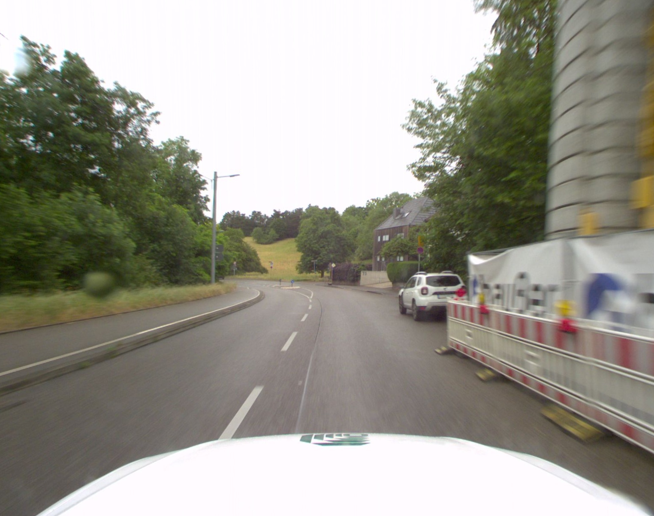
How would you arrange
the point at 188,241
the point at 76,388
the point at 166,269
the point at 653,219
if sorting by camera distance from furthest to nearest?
the point at 166,269
the point at 188,241
the point at 76,388
the point at 653,219

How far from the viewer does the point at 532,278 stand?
17.2ft

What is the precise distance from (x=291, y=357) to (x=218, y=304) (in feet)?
44.9

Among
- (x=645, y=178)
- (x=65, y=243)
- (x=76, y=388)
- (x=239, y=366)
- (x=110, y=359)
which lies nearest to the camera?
(x=645, y=178)

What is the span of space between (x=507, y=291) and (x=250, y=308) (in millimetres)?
15898

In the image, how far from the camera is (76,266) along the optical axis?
18048mm

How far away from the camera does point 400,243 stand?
123 ft

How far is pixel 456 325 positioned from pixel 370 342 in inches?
91.5

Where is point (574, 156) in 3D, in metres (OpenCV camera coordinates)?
(2.84, -1.15, 4.83)

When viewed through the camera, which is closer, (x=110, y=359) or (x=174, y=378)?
(x=174, y=378)

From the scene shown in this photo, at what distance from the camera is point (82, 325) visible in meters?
11.5

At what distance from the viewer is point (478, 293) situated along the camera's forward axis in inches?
247

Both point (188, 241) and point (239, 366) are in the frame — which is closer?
point (239, 366)

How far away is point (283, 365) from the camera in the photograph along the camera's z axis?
7.24 metres

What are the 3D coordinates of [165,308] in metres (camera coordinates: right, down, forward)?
(-6.80, 2.11, 17.49)

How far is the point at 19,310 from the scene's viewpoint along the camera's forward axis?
10.5m

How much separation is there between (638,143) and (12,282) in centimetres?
1616

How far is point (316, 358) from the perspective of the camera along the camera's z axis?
7.74 m

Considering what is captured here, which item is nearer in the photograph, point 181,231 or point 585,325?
point 585,325

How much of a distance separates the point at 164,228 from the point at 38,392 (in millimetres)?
23121

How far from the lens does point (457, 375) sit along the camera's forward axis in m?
6.30

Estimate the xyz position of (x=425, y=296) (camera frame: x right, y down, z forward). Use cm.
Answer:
(327, 126, 1375)

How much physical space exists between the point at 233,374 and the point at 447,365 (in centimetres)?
358
